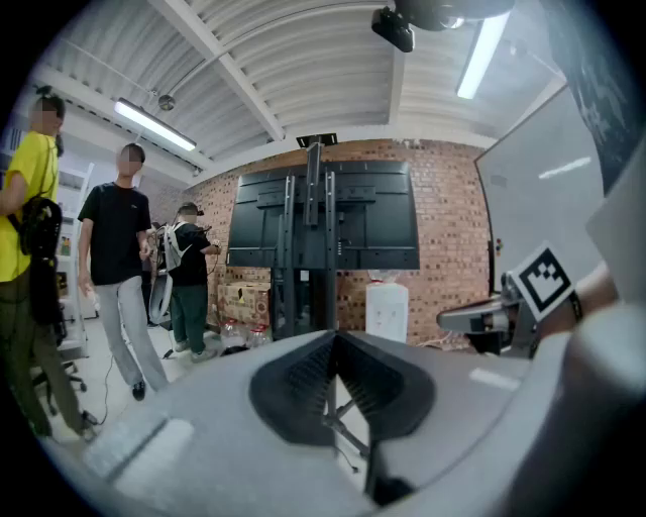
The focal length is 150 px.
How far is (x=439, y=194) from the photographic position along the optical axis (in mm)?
1175

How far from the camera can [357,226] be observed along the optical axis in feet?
2.41

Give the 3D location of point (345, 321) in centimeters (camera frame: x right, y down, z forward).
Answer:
(16.0, 58.2, 131.1)

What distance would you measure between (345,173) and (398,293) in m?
0.79

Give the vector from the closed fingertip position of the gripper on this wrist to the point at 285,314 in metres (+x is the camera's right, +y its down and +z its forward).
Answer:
(-0.197, 0.200, 0.526)

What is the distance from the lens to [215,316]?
169.8cm

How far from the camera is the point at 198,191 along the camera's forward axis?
196.9cm

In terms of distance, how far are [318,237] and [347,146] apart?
4.241ft

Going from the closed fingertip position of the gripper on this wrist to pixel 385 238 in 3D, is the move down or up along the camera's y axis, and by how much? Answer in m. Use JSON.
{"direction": "up", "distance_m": 0.143}

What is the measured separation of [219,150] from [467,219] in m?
3.40

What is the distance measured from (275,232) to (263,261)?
0.17 m

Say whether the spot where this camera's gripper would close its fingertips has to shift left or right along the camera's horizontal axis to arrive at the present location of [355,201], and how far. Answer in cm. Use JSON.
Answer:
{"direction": "right", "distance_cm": 12.2}

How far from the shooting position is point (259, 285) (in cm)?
132.6

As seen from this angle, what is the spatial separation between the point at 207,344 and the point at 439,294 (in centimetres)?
246.5

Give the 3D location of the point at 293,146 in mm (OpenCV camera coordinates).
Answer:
(-423, -1348, 1593)

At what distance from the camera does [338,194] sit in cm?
69.5

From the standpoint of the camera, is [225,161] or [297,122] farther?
[225,161]

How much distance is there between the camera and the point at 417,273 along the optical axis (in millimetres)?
1191

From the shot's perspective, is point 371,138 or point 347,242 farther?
point 371,138

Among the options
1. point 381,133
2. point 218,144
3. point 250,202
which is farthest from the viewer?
point 218,144

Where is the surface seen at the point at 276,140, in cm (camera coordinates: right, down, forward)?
(-67.2, -151.2, 163.4)

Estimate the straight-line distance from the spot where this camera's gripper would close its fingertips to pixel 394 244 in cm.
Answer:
67.2

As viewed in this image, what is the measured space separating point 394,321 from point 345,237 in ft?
2.09

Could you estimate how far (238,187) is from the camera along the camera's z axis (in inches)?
34.96

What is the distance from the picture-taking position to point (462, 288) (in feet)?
3.56

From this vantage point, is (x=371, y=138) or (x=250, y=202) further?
(x=371, y=138)

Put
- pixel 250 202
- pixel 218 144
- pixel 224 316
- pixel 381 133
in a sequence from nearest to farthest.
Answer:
pixel 250 202 < pixel 224 316 < pixel 381 133 < pixel 218 144
